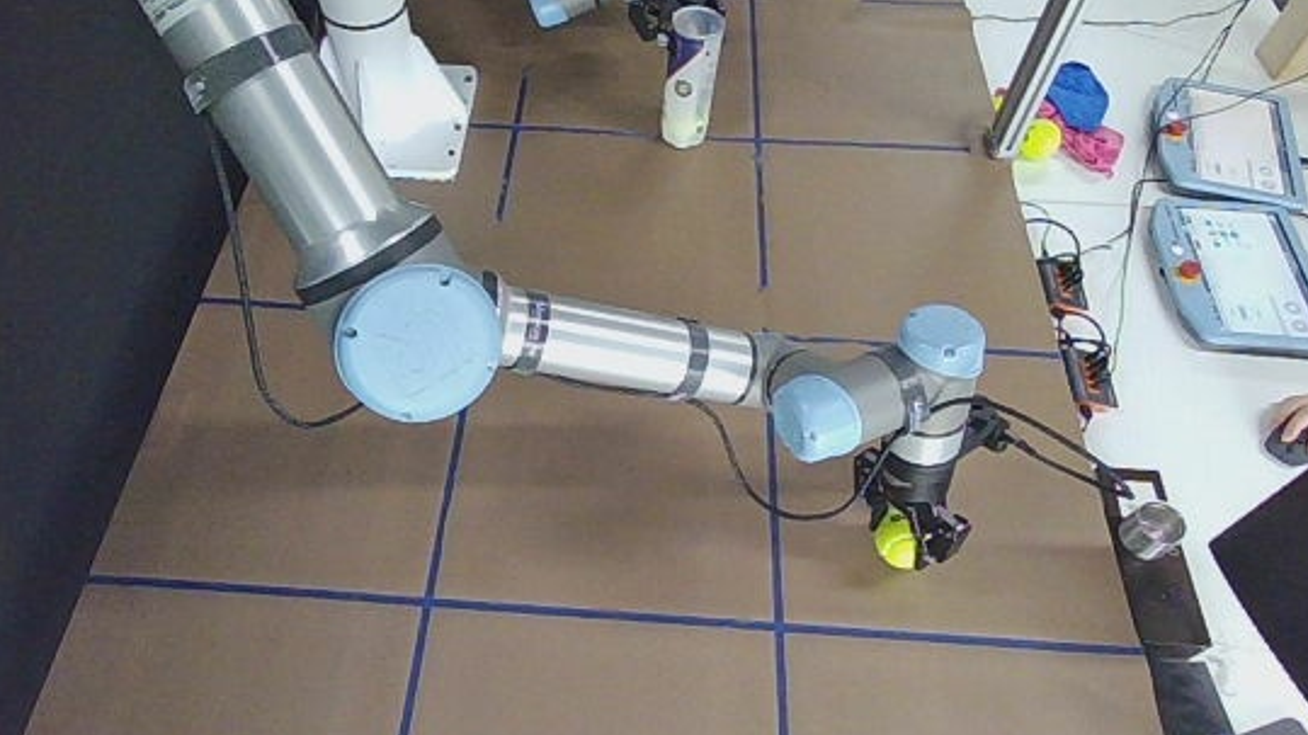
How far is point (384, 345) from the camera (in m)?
0.613
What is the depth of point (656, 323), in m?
0.863
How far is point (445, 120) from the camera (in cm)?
143.7
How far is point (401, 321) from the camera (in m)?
0.610
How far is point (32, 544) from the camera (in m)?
1.087
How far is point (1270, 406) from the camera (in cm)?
129.4
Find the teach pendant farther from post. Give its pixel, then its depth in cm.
(1241, 280), 142.0 cm
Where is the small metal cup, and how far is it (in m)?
(1146, 530), 1.086 m
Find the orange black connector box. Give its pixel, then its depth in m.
(1061, 275), 1.383 m
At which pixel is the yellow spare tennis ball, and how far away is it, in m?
(1044, 141), 1.548 m
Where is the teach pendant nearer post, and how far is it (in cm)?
(1241, 146), 184.6 cm
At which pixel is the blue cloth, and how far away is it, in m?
(1076, 90), 1.683 m
